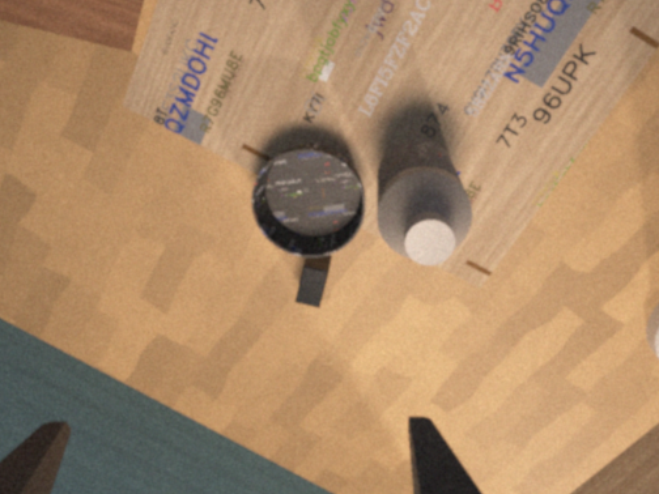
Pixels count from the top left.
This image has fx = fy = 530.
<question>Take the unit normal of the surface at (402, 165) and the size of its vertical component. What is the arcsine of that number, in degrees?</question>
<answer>0</answer>
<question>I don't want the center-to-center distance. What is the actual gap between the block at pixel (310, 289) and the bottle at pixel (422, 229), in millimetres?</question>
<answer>72</answer>
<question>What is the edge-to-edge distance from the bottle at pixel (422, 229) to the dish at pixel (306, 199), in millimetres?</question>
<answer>10</answer>
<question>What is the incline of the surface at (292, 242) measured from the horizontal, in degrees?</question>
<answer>85</answer>
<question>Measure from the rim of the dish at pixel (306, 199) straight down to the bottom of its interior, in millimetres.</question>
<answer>33</answer>
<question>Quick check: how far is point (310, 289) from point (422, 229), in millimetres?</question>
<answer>168</answer>
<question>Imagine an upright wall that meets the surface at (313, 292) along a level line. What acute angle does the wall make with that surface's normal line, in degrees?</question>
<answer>0</answer>
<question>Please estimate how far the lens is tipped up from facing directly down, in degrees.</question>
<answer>25</answer>
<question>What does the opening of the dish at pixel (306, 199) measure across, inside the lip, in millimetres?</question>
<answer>87</answer>
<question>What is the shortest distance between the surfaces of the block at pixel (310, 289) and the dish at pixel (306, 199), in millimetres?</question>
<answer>11</answer>
